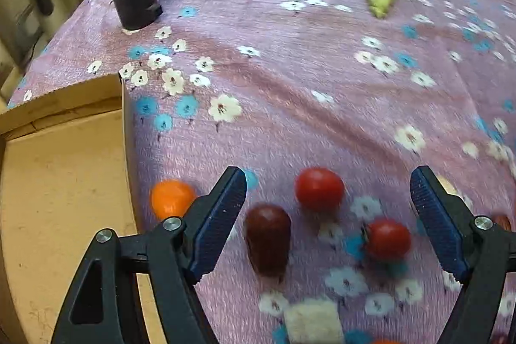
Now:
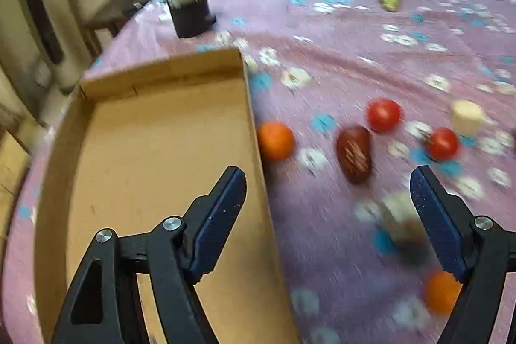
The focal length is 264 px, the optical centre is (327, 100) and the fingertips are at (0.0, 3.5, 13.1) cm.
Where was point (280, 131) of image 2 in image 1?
[182, 190]
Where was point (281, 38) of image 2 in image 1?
[223, 47]
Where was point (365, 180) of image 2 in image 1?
[278, 271]
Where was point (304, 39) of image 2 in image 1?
[249, 53]
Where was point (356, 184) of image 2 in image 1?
[266, 274]
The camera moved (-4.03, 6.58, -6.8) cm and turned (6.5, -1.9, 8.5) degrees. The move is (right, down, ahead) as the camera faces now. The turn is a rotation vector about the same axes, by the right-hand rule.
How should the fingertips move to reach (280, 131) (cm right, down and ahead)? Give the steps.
Match in image 1: (182, 190)
Lens distortion: too large to triangulate
Depth by eye ≈ 20.2 cm
Right of the camera ≈ -3.7 cm
Down from the camera ≈ 2.5 cm
From the fingertips = (right, down, depth) - fingertips = (-3.7, 2.5, 20.2) - (0.0, 3.5, 13.1) = (-3.7, -1.0, 7.1) cm
Between the fingers? no
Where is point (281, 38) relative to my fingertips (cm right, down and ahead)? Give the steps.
Match in image 1: (223, 47)
Lens distortion: small
Corrected for the turn = (223, 47) rotated by (-6.5, 1.9, -8.5) degrees = (230, 93)
Parallax in y = 93 - 38 = 55 px
Pixels from centre = 93 - 100 = -7 px
Depth = (focal length * move down - pixels from centre * move ahead) / parallax = (264 * 6.58 - (-7) * (-6.8)) / 55 = (1737.12 - 47.6) / 55 = 1689.52 / 55 = 30.7 cm
Right of the camera ≈ -5.5 cm
Down from the camera ≈ -7.4 cm
From the fingertips = (right, down, depth) - fingertips = (-5.5, -7.4, 30.7) - (0.0, 3.5, 13.1) = (-5.5, -10.9, 17.6) cm
Between the fingers? no
